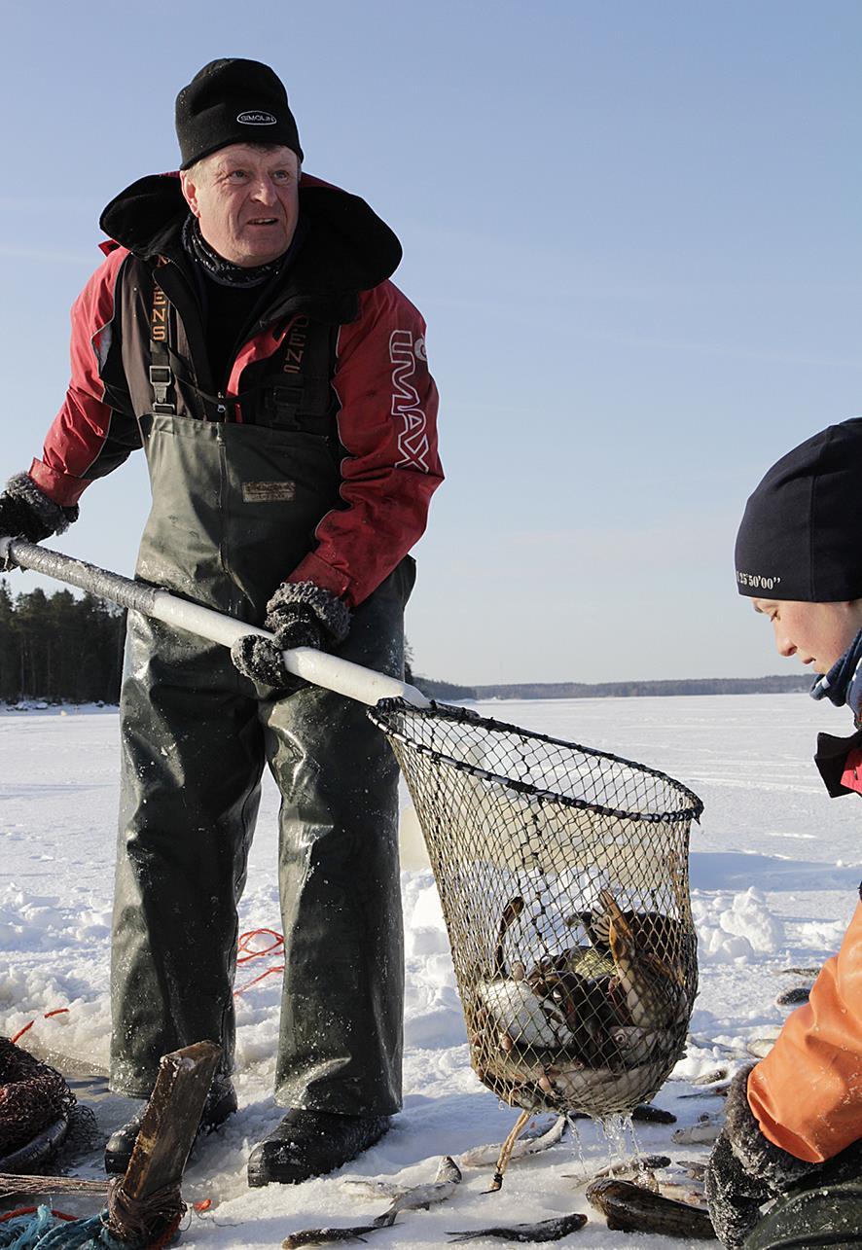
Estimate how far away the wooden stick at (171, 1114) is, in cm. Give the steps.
Edges: (202, 1042), (139, 1207)
Real size ≈ 32.3 cm
Apparent size = sqrt((202 - 139)^2 + (1207 - 1042)^2) = 177 px
Focal length ≈ 1150 px
Distance from the camera = focal length * real size / apparent size = 1150 * 32.3 / 177 = 209.9 cm
